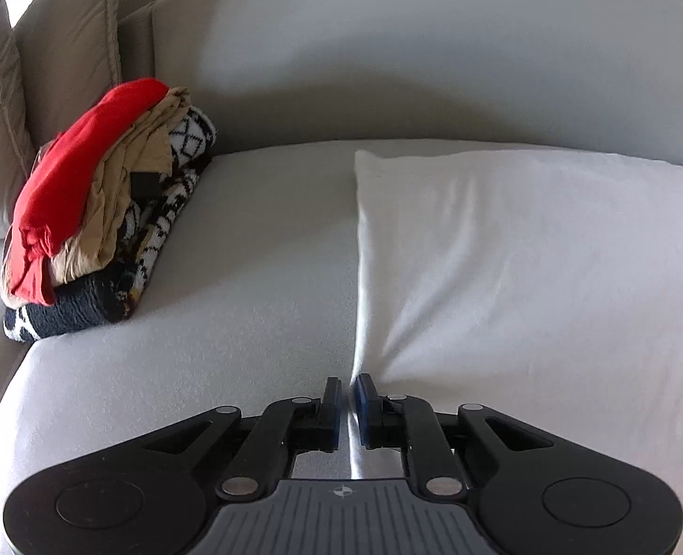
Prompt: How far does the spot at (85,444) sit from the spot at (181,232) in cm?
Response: 19.4

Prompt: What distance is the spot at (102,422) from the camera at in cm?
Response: 16.6

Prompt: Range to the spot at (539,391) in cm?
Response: 13.5

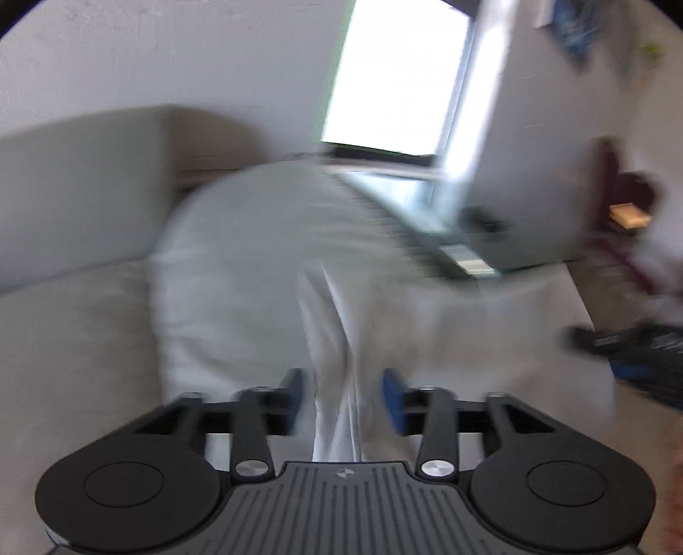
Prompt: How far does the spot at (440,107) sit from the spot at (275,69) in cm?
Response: 52.6

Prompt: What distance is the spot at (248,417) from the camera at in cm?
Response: 8.0

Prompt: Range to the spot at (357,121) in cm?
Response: 69.9

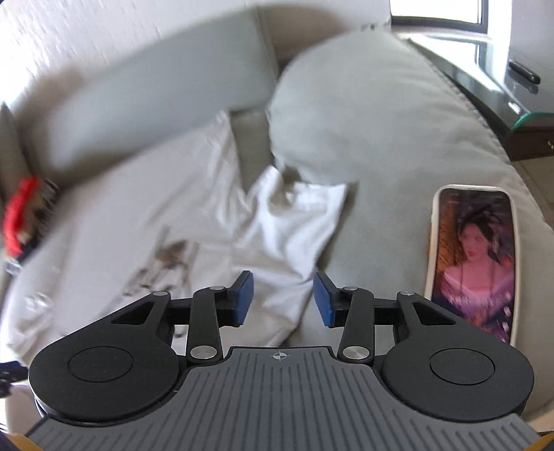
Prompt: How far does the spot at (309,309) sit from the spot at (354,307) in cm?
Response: 13.2

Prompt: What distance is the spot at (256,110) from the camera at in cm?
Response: 46.5

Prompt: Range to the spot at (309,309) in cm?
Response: 20.5

